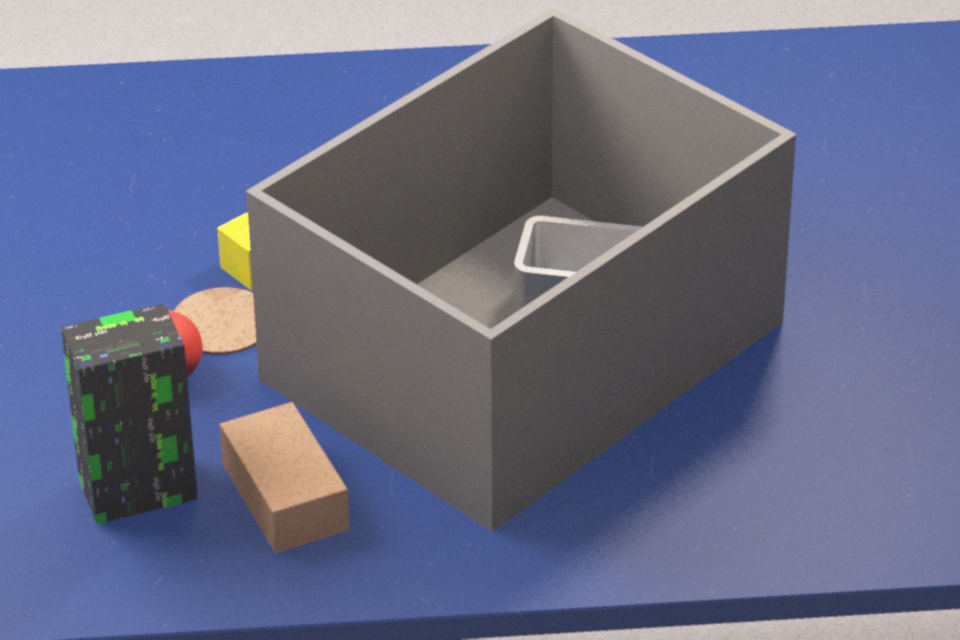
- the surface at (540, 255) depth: 3.0 m.
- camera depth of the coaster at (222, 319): 3.0 m.
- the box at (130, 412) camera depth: 2.7 m.
